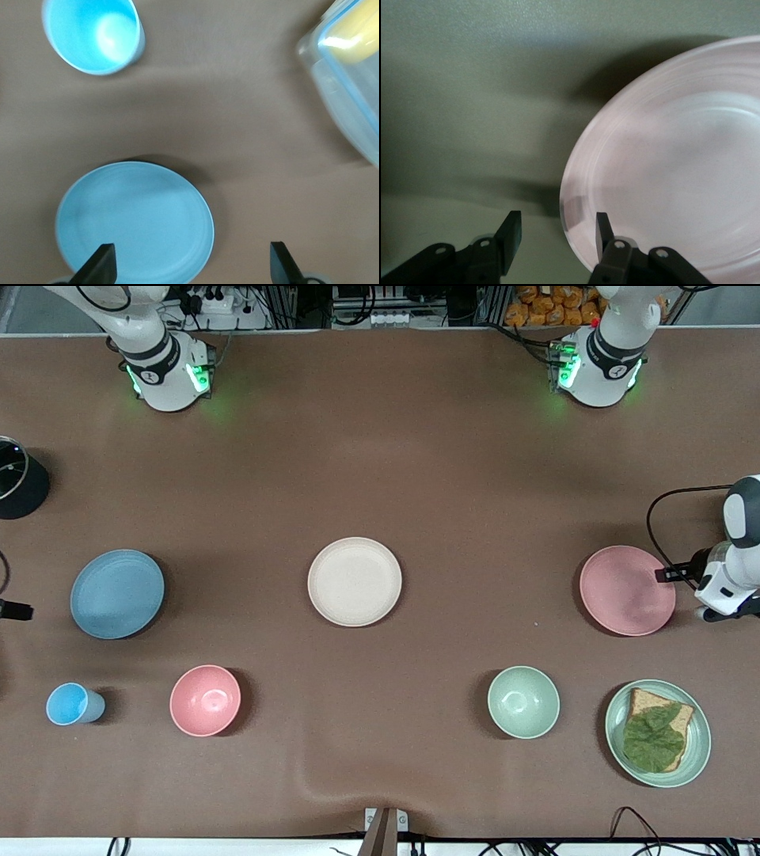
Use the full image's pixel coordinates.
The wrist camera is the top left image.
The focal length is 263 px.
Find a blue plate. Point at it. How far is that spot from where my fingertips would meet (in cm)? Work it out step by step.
Where the fingertips would meet: at (193, 245), depth ≈ 16.4 cm
Blue plate: at (135, 227), depth ≈ 35.4 cm
Forward = object depth - fingertip depth = 35.4 - 16.4 = 19.0 cm
Right of the fingertips ≈ -9.2 cm
Down from the fingertips ≈ 4.5 cm
Distance = √(forward² + right² + down²) = √(19.0² + (-9.2)² + 4.5²) = 21.6 cm
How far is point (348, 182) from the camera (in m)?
0.357
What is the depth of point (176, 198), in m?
0.346
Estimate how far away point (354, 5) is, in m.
0.220
